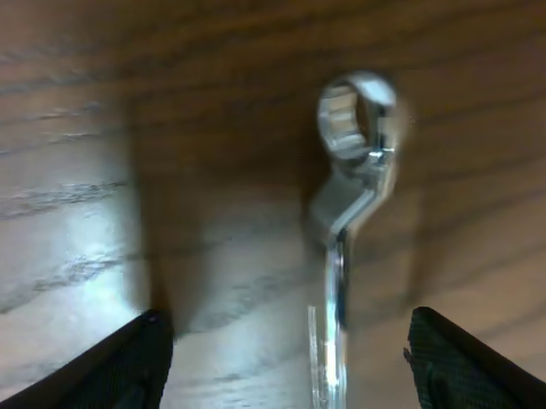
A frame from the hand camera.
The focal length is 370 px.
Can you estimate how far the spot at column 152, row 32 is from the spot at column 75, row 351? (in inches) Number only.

3.3

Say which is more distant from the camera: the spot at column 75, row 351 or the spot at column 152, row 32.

spot at column 75, row 351

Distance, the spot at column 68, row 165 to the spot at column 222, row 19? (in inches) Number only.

1.7

